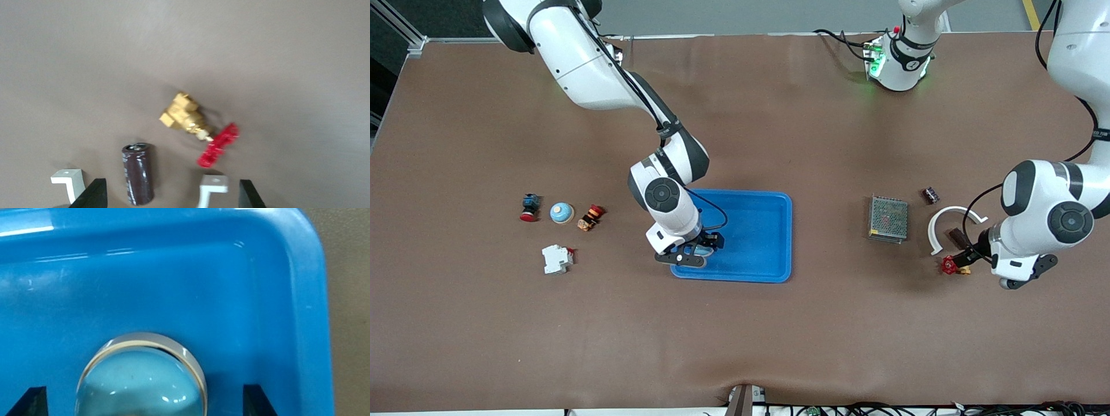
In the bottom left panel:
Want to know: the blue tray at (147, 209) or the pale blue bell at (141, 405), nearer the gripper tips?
The pale blue bell, it's closer.
